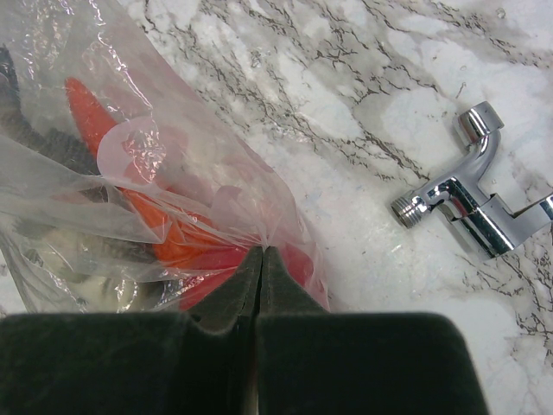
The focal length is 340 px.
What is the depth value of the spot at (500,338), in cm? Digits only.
21.3
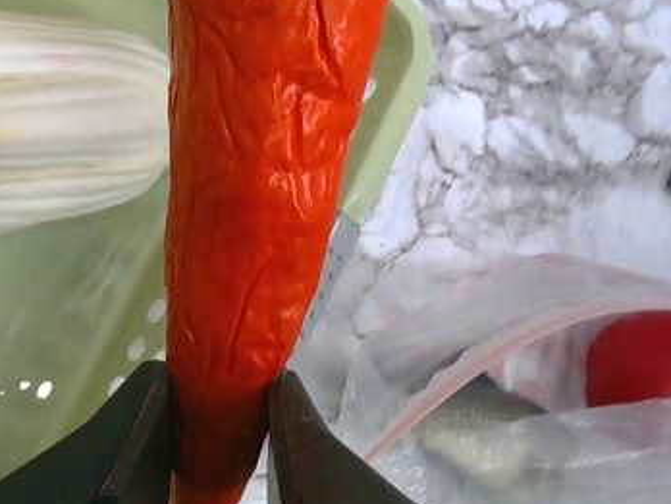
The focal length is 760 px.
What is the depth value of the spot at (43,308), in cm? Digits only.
24.9
